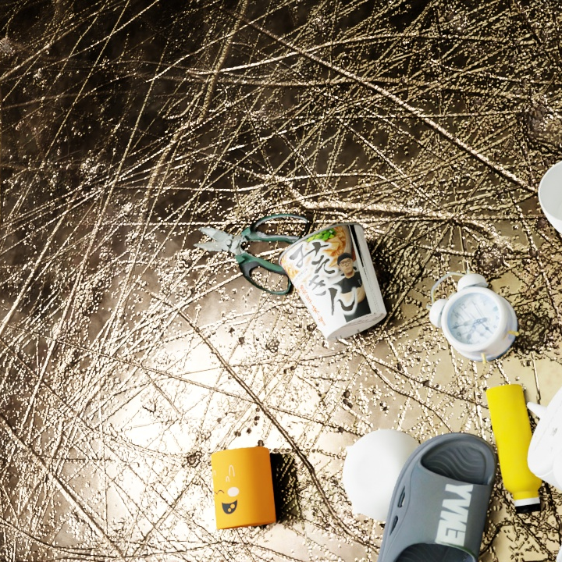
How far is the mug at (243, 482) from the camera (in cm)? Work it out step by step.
Edges: (239, 448), (246, 526)
True span parallel to the image plane ~ 10.5 cm
Apparent span = sqrt((246 - 239)**2 + (526 - 448)**2) = 78 px
Focal length ~ 720 px
Depth = focal length * true span / apparent span = 720 * 10.5 / 78 = 96.9 cm
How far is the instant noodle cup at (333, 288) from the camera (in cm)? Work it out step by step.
Edges: (315, 231), (354, 334)
True span parallel to the image plane ~ 14.6 cm
Apparent span = sqrt((354 - 315)**2 + (334 - 231)**2) = 110 px
Depth = focal length * true span / apparent span = 720 * 14.6 / 110 = 95.6 cm
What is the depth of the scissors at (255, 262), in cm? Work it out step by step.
Edges: (199, 229), (309, 229)
True span parallel to the image plane ~ 16.6 cm
Apparent span = 309 - 199 = 110 px
Depth = focal length * true span / apparent span = 720 * 16.6 / 110 = 108.7 cm
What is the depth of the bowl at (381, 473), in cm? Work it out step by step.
Edges: (393, 429), (356, 514)
True span parallel to the image plane ~ 11.5 cm
Apparent span = sqrt((393 - 356)**2 + (514 - 429)**2) = 93 px
Depth = focal length * true span / apparent span = 720 * 11.5 / 93 = 89.0 cm
